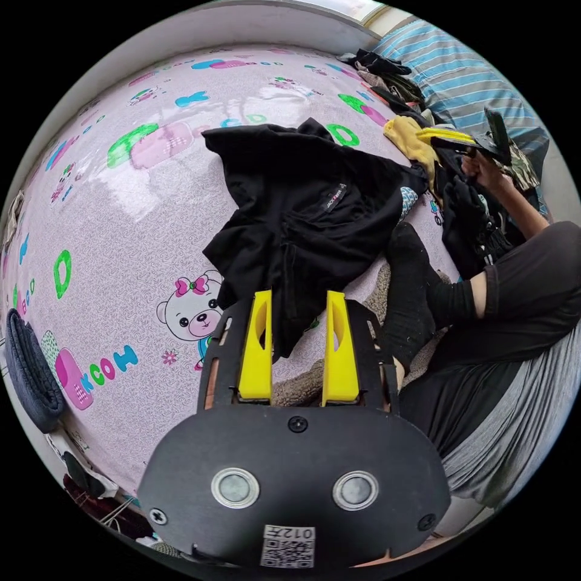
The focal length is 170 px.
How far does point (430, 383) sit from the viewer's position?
0.826 feet

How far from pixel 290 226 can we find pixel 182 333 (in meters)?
0.23

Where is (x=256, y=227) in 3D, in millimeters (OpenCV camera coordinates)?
(-54, -102, 244)

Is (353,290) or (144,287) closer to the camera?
(144,287)

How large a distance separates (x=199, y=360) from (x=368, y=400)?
24.7cm

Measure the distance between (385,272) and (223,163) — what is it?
37.4cm

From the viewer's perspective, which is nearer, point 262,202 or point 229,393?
point 229,393

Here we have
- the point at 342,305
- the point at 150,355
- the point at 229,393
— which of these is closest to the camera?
the point at 229,393

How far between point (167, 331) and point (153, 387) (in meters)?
0.11

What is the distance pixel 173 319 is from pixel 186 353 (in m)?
0.06

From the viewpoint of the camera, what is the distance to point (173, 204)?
0.22m

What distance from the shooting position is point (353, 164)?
27.2 cm

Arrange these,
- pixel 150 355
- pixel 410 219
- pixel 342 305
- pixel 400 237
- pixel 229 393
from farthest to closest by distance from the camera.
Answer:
pixel 410 219, pixel 400 237, pixel 150 355, pixel 342 305, pixel 229 393

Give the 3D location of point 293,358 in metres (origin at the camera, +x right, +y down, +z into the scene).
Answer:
(0.001, 0.103, 0.265)

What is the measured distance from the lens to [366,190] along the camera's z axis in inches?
11.83

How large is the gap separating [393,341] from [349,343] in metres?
0.22

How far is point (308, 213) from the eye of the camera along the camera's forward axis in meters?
0.28

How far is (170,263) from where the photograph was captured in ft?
0.72

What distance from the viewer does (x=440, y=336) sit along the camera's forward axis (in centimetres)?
37.5

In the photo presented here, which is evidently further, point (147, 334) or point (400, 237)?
point (400, 237)

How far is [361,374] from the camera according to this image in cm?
6.8

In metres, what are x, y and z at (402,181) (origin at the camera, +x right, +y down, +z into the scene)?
(0.268, -0.274, 0.308)

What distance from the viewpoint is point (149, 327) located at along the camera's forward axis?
20.4cm
